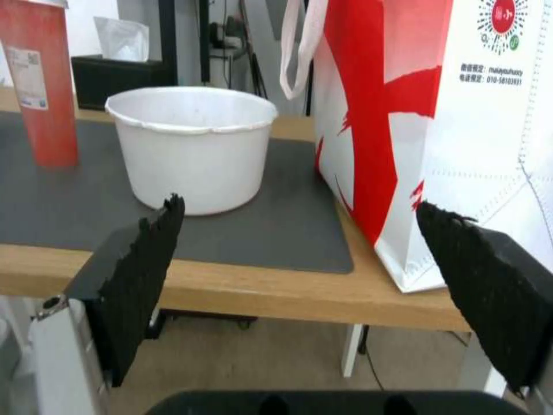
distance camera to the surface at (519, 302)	3.0 inches
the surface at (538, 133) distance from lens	9.7 inches
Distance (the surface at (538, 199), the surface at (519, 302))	10.6 inches
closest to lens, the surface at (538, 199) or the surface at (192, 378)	the surface at (538, 199)
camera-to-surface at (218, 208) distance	14.0 inches
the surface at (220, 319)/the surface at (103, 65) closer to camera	the surface at (103, 65)
